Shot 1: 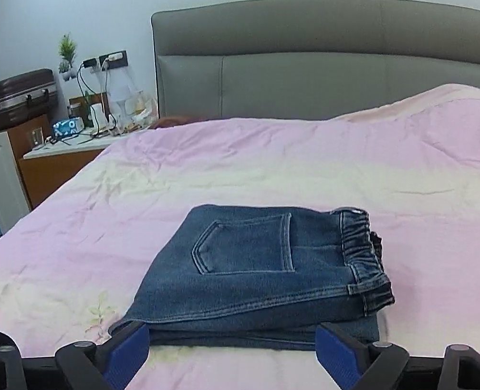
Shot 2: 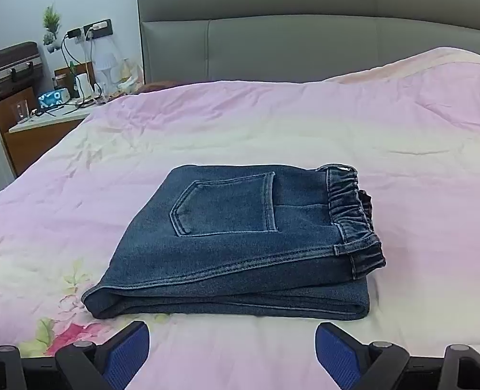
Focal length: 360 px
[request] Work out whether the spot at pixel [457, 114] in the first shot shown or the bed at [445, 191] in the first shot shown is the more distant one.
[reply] the spot at pixel [457, 114] in the first shot shown
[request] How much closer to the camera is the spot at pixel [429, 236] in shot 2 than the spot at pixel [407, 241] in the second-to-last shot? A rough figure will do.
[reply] 3 inches
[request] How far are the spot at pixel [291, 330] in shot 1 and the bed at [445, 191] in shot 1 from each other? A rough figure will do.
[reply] 19 inches
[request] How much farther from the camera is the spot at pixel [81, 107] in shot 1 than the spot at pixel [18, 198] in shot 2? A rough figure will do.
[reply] 50 inches
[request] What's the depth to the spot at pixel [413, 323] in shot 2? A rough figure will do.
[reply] 12 inches
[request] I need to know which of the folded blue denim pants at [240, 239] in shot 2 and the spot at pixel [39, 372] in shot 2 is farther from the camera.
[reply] the folded blue denim pants at [240, 239] in shot 2
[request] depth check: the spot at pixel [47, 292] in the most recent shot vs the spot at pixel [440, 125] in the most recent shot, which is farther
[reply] the spot at pixel [440, 125] in the most recent shot
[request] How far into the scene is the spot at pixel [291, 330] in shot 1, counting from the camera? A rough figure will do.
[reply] 14 inches
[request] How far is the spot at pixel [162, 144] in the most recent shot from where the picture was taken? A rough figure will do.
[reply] 29 inches
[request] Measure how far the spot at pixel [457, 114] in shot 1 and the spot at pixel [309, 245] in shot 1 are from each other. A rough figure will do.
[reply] 30 inches
